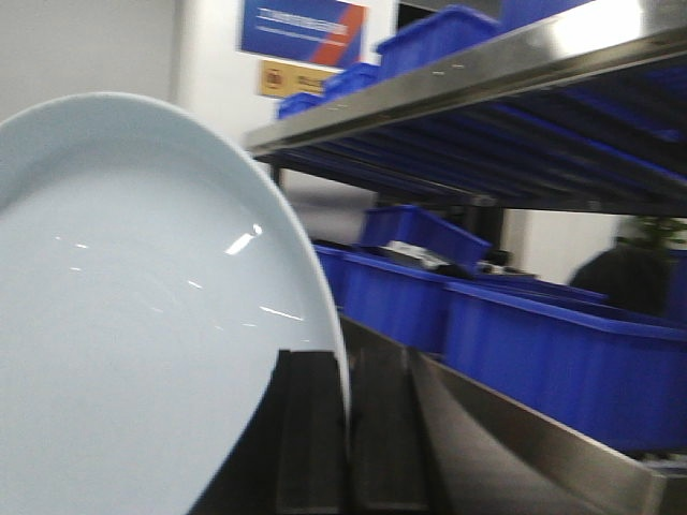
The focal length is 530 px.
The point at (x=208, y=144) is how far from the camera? Looks like 15.4 cm.
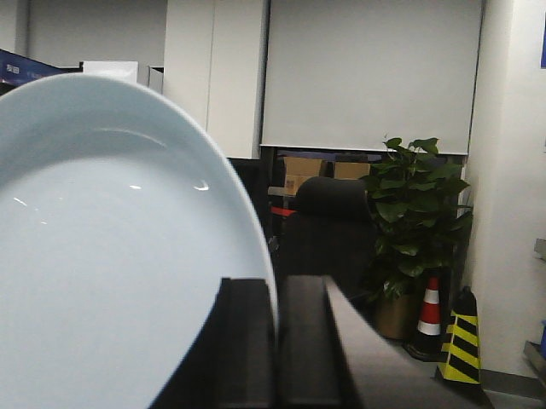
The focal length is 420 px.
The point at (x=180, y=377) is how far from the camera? Looks like 7.8 cm.
